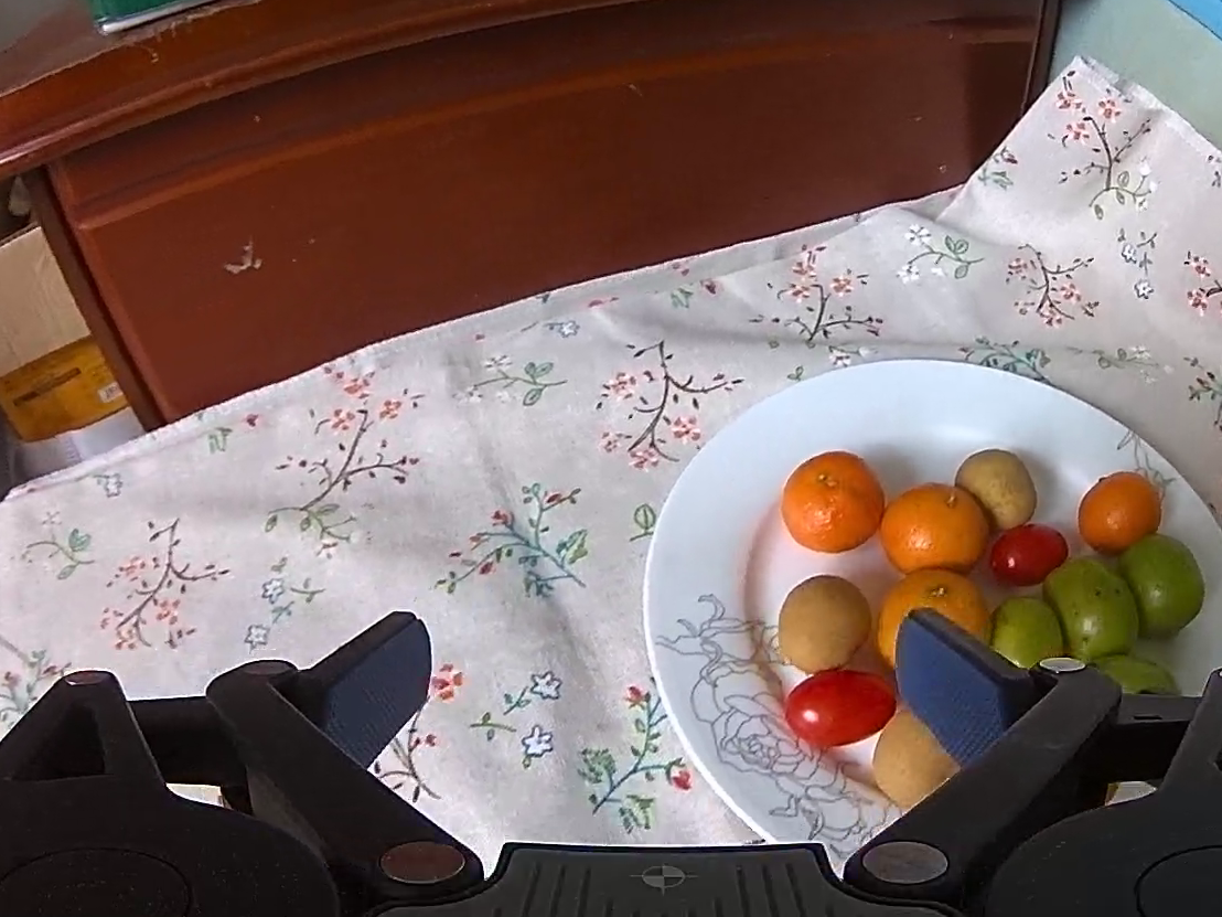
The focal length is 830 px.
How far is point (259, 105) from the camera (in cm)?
23.7
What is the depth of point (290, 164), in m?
0.26
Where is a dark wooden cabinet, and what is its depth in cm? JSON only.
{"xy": [532, 126], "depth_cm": 28.7}
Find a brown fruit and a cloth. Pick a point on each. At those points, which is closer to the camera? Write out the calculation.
Brown fruit: pixel (822, 621), depth ≈ 22.2 cm
Cloth: pixel (356, 499), depth ≈ 28.4 cm
Comparison: 22.2 < 28.4
Closer: brown fruit
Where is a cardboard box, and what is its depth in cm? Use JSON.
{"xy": [12, 347], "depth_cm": 35.2}
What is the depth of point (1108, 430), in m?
0.28
